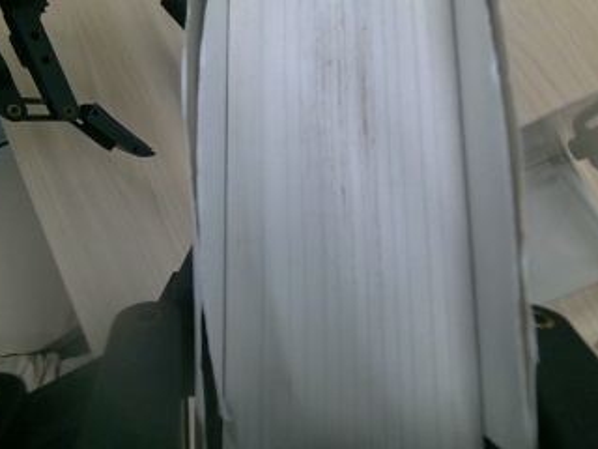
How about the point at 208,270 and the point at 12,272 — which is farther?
the point at 12,272

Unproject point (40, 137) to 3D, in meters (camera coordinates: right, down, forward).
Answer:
(-0.191, -0.064, 0.288)

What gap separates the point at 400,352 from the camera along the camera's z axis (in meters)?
0.067

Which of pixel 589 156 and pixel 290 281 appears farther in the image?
pixel 589 156

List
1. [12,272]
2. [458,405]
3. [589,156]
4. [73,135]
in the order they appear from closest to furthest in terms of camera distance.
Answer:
[458,405], [589,156], [73,135], [12,272]

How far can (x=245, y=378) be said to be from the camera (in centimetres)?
6.7

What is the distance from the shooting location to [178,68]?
0.297m

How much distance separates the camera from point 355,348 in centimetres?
6.7

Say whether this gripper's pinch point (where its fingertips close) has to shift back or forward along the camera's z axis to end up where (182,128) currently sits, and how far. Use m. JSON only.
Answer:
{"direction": "forward", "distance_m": 0.177}

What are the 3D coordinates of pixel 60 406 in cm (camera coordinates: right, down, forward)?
(-3.7, 2.8, 6.1)

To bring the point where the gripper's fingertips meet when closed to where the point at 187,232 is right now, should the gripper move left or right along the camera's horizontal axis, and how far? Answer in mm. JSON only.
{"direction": "left", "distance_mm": 80}

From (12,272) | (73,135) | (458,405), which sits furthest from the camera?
(12,272)

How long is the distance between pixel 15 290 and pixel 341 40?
1.305 ft

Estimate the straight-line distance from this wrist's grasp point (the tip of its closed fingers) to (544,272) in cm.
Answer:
22.8

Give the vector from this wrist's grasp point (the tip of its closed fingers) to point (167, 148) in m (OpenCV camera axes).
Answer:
(-0.098, -0.061, 0.175)

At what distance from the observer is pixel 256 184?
0.068 metres

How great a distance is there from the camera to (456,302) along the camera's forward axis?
0.067m

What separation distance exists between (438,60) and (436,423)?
0.060m

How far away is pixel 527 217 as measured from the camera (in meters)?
0.280

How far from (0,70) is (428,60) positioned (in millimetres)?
186

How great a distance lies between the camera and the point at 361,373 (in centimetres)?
6.7

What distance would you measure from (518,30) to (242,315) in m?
0.326

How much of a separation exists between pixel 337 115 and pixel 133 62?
282 mm

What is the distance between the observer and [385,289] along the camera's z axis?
67mm

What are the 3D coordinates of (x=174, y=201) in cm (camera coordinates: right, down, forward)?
(-8.8, -1.6, 28.1)

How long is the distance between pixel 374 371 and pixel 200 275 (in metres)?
0.032

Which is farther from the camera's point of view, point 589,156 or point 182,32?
point 182,32
